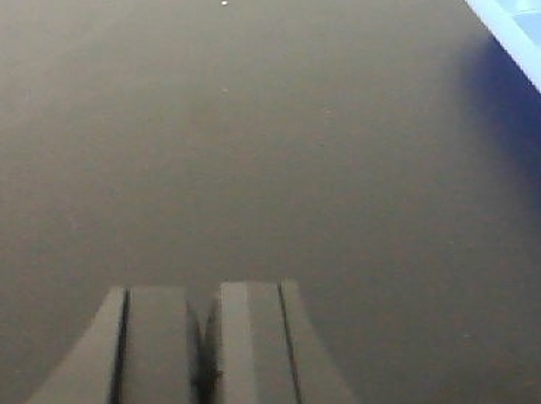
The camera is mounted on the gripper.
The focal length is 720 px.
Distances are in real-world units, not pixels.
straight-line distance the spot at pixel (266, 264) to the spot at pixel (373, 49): 18.3 cm
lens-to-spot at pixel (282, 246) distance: 30.8 cm
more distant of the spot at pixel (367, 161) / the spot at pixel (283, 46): The spot at pixel (283, 46)
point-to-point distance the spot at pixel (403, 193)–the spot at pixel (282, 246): 6.1 cm
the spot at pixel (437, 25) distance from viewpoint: 44.0 cm
